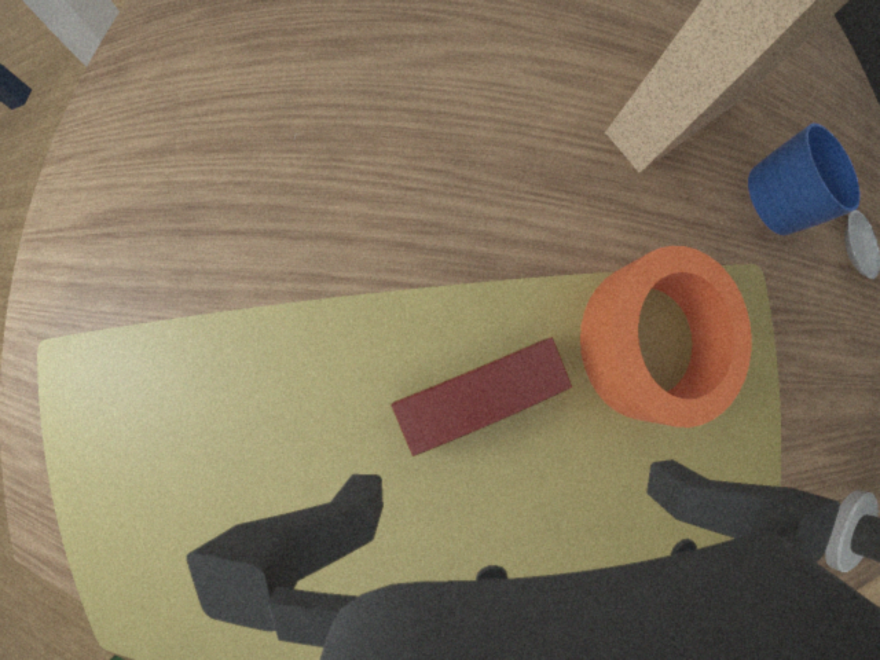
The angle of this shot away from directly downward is 7 deg.
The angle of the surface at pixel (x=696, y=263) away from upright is 90 deg.
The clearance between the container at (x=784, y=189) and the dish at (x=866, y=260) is 7.8cm.
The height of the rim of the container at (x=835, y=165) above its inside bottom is 7.7cm.
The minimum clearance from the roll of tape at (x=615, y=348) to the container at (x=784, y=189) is 11.8cm.
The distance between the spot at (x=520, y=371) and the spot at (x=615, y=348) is 5.5cm.
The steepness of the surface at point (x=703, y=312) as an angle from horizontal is 90 deg.
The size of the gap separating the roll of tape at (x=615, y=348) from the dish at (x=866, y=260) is 23.9cm.
